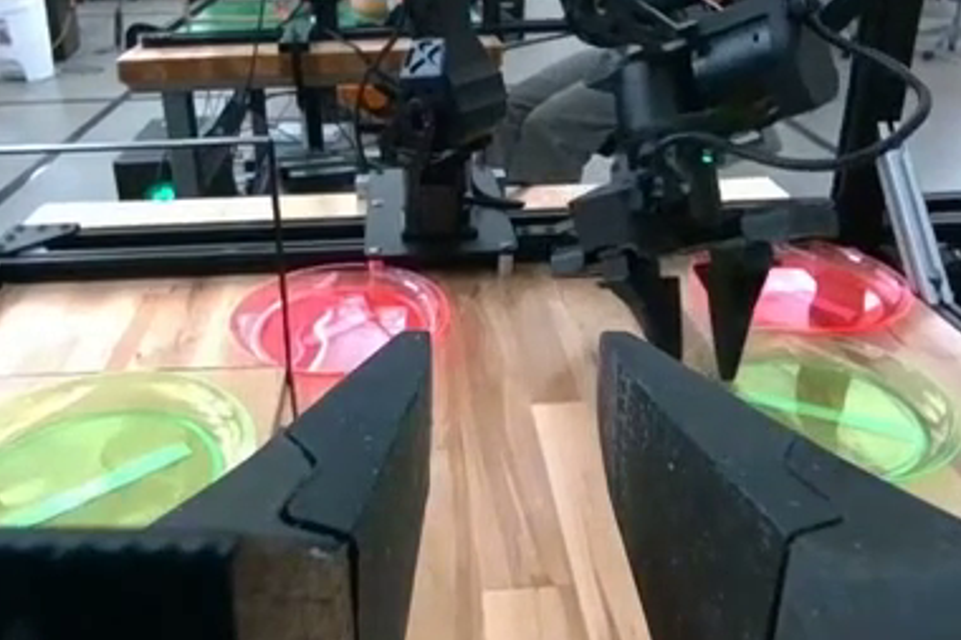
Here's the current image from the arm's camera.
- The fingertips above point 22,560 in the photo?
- yes
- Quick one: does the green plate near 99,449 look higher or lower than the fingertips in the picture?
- lower
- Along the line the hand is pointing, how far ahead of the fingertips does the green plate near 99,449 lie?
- 23.8 cm
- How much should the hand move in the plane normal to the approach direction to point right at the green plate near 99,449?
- left by 18.1 cm, down by 18.1 cm
